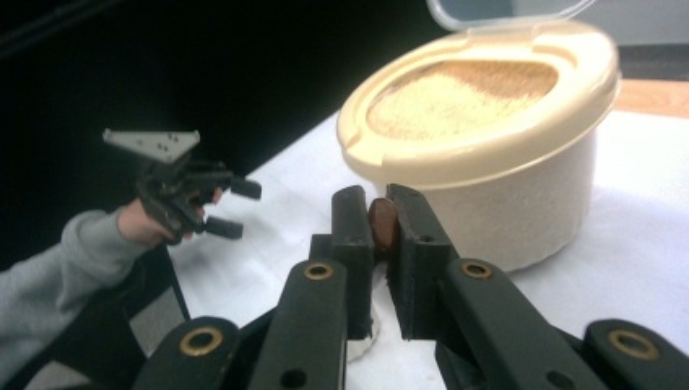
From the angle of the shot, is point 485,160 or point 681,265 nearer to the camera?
point 485,160

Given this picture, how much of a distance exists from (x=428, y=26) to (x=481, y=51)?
1343 mm

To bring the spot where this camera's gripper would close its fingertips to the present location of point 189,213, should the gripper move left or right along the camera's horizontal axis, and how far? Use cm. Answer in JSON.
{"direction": "left", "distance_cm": 18.2}

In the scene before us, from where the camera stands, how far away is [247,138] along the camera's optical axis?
1.26 m

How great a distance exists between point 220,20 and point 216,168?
0.84 m

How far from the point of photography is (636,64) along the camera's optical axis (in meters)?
1.55

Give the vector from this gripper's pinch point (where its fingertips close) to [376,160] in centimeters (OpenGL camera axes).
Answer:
(1.3, 2.9, -12.2)

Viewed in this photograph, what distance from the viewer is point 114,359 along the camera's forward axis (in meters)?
0.50

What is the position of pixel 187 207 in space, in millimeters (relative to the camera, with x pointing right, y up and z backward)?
(-178, -15, -402)

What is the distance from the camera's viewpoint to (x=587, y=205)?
270mm

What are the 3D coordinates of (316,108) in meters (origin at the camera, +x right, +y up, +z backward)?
(-0.108, 0.336, -1.373)

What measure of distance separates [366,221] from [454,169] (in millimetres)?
132

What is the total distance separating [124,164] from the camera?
1.07m

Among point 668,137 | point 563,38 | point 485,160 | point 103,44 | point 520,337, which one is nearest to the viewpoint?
point 520,337

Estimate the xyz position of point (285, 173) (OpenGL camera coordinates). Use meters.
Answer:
(-0.099, 0.036, -0.596)

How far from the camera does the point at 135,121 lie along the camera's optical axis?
3.440 feet

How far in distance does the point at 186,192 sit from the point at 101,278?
16.1cm

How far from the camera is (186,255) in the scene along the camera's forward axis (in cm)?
52.2

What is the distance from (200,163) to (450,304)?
45.1 cm

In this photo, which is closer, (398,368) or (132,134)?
(398,368)

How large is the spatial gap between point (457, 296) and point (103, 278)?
1.675 ft

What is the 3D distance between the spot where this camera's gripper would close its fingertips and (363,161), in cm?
13.5

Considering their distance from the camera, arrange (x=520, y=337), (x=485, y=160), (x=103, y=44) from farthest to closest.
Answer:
(x=103, y=44) > (x=485, y=160) > (x=520, y=337)

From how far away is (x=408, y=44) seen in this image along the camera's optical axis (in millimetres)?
1476

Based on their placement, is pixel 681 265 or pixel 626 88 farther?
pixel 626 88

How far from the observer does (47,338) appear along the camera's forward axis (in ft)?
1.45

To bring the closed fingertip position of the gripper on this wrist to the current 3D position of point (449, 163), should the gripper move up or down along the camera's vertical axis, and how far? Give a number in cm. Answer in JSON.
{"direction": "up", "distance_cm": 2.5}
